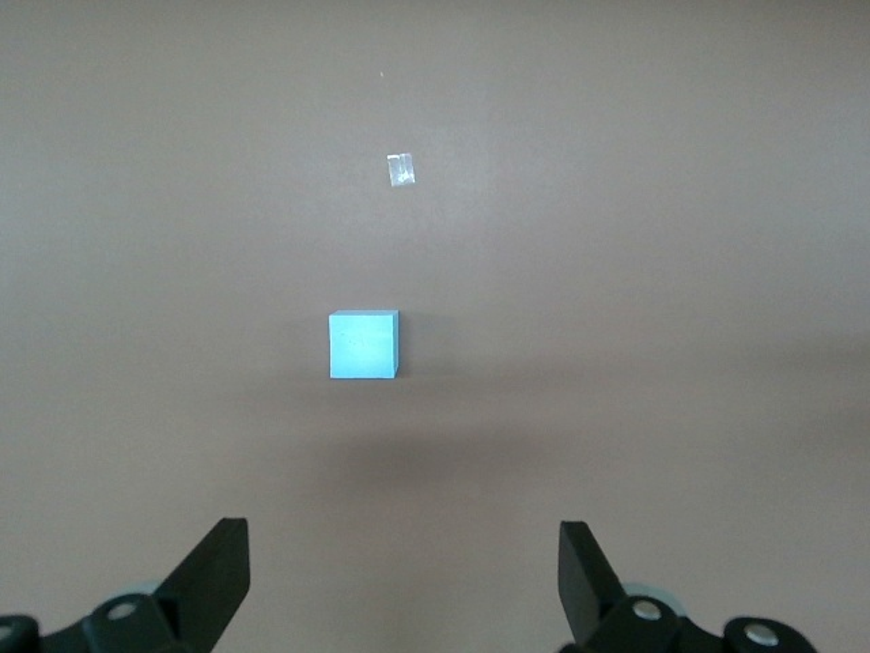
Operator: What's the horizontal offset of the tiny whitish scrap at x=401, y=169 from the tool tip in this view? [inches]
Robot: 1.1 inches to the left
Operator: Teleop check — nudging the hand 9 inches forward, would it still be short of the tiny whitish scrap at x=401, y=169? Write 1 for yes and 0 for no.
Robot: 1
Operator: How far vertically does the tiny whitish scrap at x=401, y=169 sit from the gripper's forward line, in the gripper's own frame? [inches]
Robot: 7.5 inches up
